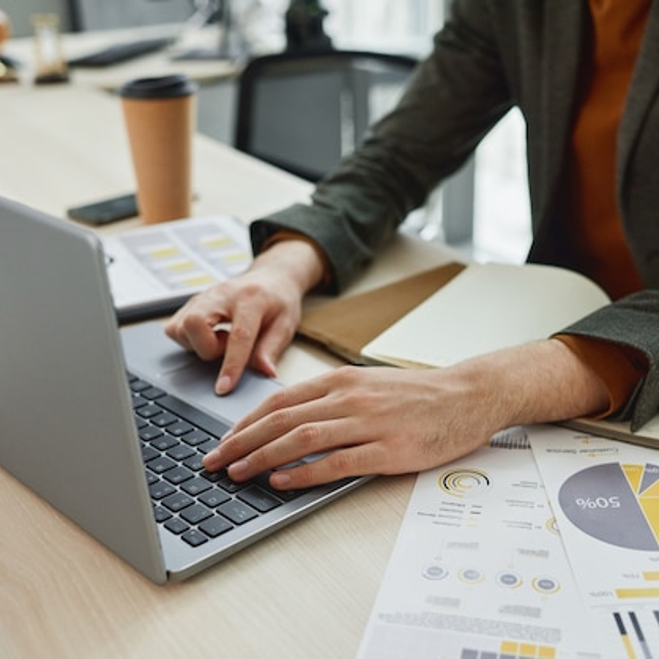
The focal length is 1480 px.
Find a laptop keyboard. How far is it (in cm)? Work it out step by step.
Position in the image: (185, 472)
Endpoints: (130, 376), (235, 527)
Span in the image = sqrt((235 - 130)^2 + (527 - 376)^2) = 184 px
True span: about 12.2 cm
Depth = focal length * true span / span in the image = 1480 * 12.2 / 184 = 98.1 cm
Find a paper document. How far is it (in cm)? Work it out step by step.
Position in the image: (172, 262)
Endpoints: (111, 286), (248, 235)
Span in the image = sqrt((248 - 111)^2 + (286 - 235)^2) = 146 px
True span: about 13.1 cm
Depth = focal length * true span / span in the image = 1480 * 13.1 / 146 = 132.8 cm
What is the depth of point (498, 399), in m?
1.015
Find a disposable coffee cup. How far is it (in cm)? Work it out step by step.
Position in the image: (161, 144)
Endpoints: (156, 78), (164, 221)
Span in the image = sqrt((164 - 156)^2 + (221 - 78)^2) = 143 px
True span: about 13.9 cm
Depth = focal length * true span / span in the image = 1480 * 13.9 / 143 = 143.9 cm
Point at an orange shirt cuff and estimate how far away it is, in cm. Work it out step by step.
Position in the image: (609, 368)
Endpoints: (557, 335), (632, 391)
Span in the image = sqrt((632 - 557)^2 + (391 - 335)^2) = 94 px
True span: about 6.7 cm
Depth = focal length * true span / span in the image = 1480 * 6.7 / 94 = 105.5 cm
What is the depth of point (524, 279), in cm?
122.9
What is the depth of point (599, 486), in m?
0.975
